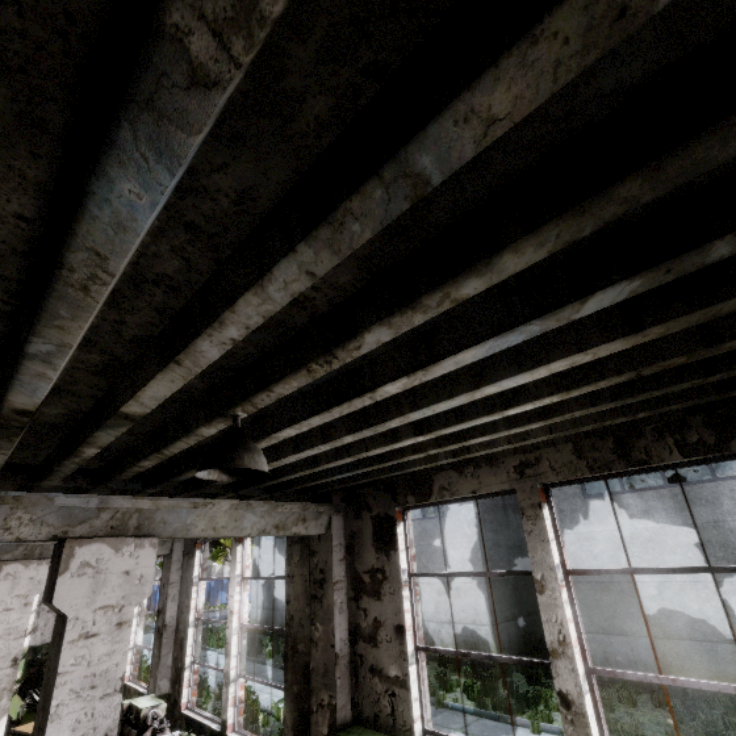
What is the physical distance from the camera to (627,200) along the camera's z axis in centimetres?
120

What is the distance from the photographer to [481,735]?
913cm

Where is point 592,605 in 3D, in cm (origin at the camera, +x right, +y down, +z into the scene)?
(652, 691, 1225)

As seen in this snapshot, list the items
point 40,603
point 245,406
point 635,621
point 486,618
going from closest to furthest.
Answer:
point 245,406 < point 635,621 < point 486,618 < point 40,603

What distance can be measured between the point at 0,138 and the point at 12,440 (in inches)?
103

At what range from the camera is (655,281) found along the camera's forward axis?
159cm

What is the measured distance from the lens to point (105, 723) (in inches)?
144

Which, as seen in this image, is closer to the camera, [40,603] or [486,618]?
[486,618]

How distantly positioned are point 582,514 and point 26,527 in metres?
13.7

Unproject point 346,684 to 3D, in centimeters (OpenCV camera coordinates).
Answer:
(-28, 402, 533)

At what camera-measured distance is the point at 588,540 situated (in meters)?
12.7

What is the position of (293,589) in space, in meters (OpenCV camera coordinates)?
(-1.18, 3.52, 6.65)

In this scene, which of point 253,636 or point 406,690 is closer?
point 406,690

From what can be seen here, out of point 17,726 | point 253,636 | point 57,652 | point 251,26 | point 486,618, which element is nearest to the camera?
point 251,26

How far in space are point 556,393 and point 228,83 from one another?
2510 millimetres

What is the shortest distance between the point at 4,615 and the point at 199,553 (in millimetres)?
3396

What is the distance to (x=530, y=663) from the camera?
400 centimetres

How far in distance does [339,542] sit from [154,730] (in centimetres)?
416

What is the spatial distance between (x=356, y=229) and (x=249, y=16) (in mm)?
566

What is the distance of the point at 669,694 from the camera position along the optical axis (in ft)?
34.7

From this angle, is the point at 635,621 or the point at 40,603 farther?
the point at 40,603

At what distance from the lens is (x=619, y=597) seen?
11.8 meters

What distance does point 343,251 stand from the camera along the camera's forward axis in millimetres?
1319
